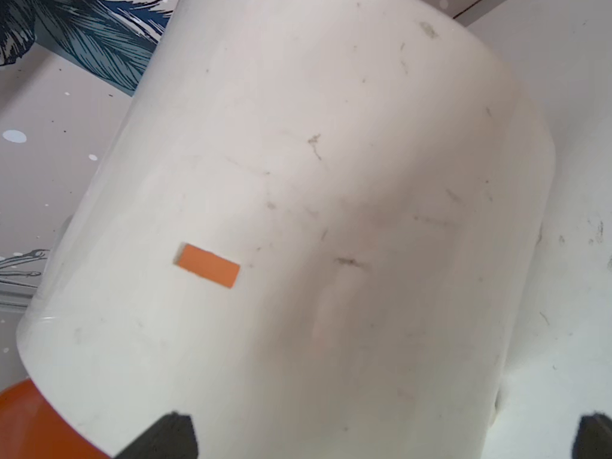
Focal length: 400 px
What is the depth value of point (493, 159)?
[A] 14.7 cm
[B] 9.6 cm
A
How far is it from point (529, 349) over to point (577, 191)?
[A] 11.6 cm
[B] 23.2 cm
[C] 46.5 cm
A
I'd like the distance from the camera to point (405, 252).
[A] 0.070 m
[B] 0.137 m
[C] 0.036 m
B
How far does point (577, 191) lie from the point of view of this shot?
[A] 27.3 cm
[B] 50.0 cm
A
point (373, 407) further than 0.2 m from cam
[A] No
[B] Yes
A
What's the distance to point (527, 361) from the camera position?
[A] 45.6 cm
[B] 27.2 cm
B
